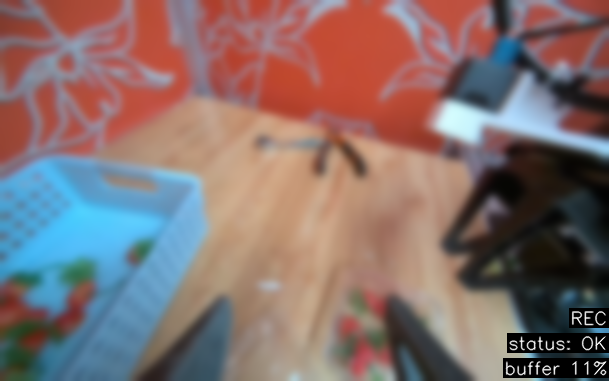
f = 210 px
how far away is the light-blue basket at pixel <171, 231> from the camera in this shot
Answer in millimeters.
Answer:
211mm
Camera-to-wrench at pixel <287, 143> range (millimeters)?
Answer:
459mm
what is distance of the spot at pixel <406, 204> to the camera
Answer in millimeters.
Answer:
374mm
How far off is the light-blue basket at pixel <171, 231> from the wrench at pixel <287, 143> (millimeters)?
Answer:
293mm
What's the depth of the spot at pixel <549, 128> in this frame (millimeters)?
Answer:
133mm
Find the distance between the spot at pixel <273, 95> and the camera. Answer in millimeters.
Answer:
606mm
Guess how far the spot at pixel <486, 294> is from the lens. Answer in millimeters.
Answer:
274mm
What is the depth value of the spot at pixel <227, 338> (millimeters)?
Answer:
91mm
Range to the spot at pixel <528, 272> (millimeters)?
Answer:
158mm
